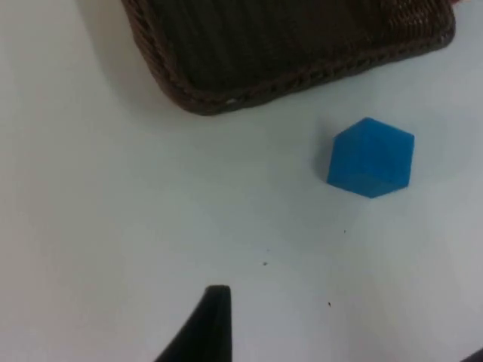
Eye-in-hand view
the blue cube breadth ... 66 millimeters.
